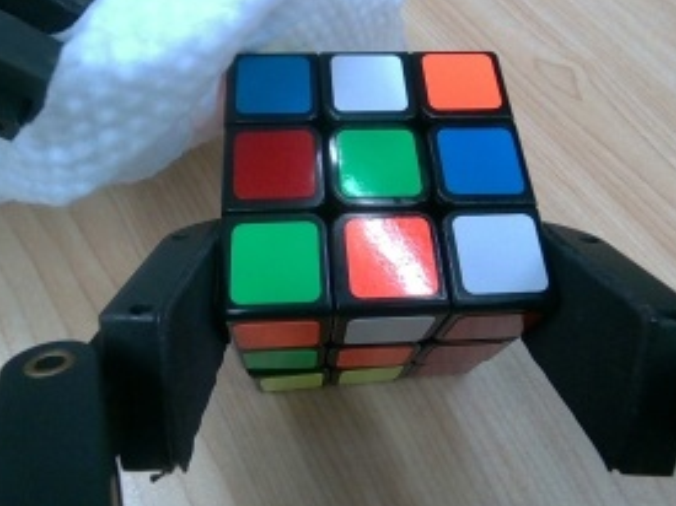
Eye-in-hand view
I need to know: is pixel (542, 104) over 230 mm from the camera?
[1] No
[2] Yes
1
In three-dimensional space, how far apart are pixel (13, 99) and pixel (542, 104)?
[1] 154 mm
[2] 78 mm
1
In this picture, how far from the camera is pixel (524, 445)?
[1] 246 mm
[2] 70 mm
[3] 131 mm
3
